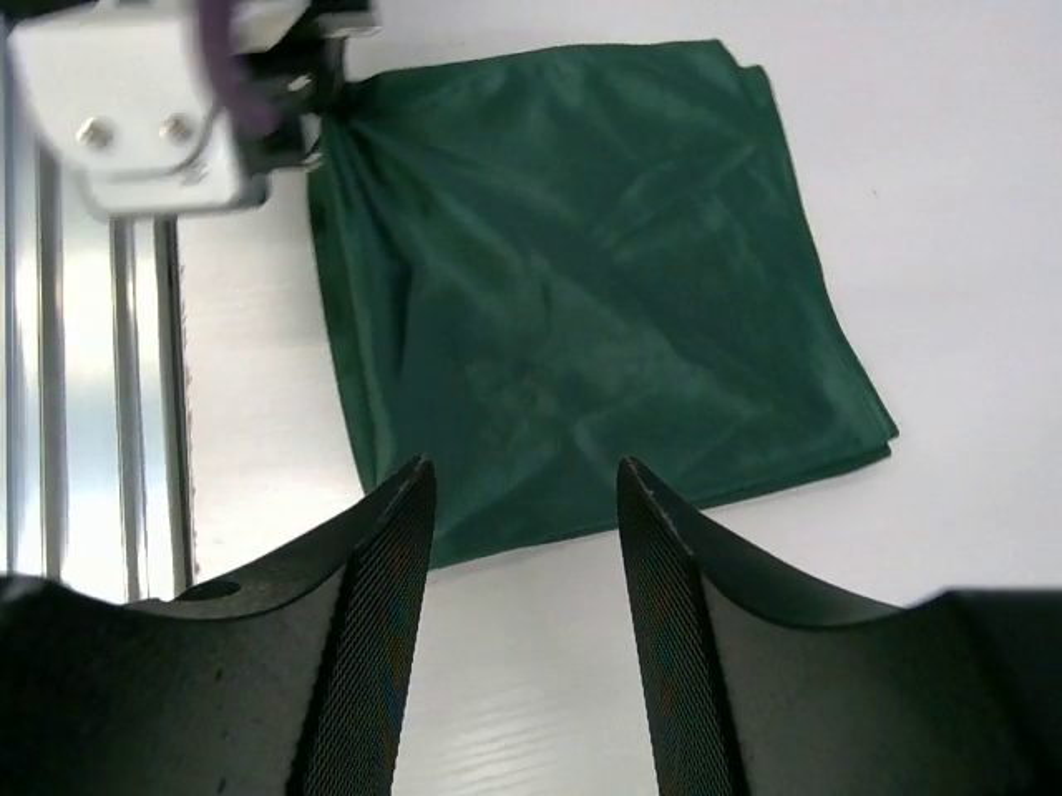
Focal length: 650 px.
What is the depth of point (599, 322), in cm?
30.8
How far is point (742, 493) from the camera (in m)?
0.299
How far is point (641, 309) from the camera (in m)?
0.313
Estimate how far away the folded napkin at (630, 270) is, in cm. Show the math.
Real span ≈ 24.6 cm
Opposite edges: (328, 338), (808, 231)
Span in the image = √((808 - 328)² + (338 - 231)²) = 492 px
Depth = focal length · real span / span in the image = 650 · 24.6 / 492 = 32.5 cm
